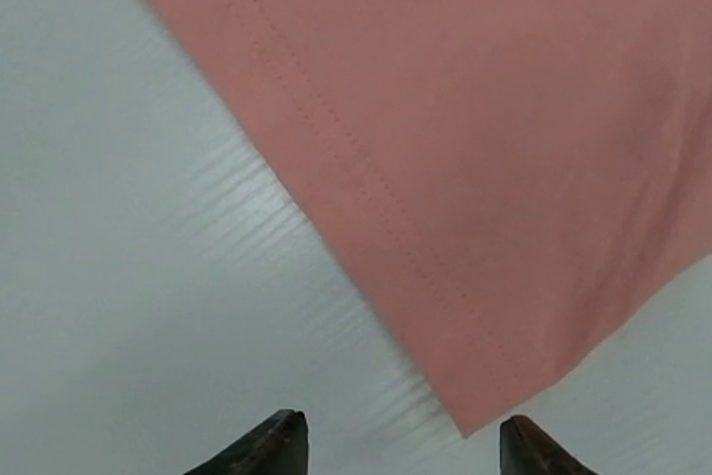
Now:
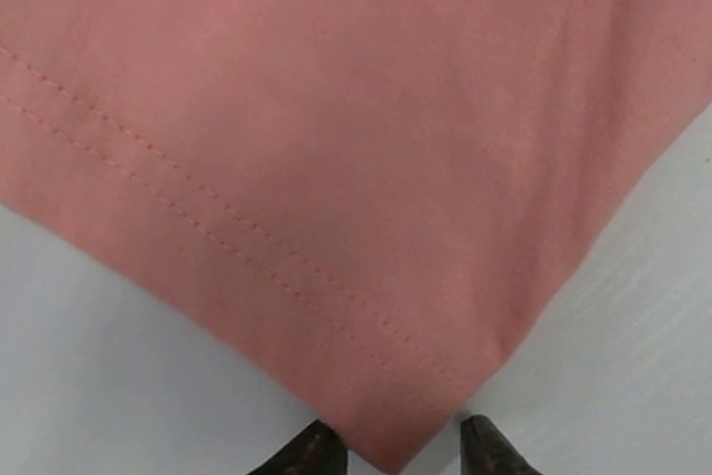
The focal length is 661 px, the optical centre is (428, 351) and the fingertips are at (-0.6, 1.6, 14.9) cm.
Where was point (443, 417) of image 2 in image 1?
[506, 408]
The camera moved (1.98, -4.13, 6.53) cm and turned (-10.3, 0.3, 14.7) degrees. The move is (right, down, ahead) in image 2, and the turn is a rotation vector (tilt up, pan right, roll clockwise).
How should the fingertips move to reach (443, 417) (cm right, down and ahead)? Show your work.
In image 1: (506, 408)
Lens distortion: small
Without the rotation = (506, 408) rotated by (10.3, -0.3, -14.7) degrees = (499, 269)
Shift in y = 269 − 417 = -148 px
Pixels from centre = 269 − 351 = -82 px
Depth = (focal length × move down − pixels from centre × move ahead) / shift = (661 × (-4.13) − (-82) × 6.53) / (-148) = (-2729.93 − (-535.46)) / (-148) = -2194.47 / (-148) = 14.8 cm
Right of the camera = (x − centre x) × depth / focal length = (443 − 428) × 14.8 / 661 = 0.3 cm
Down from the camera = (y − centre y) × depth / focal length = (417 − 351) × 14.8 / 661 = 1.5 cm
Offset = (right, down, depth) − fingertips = (0.3, 1.5, 14.8) − (-0.6, 1.6, 14.9) = (0.9, -0.1, -0.1) cm
Between the fingers? yes
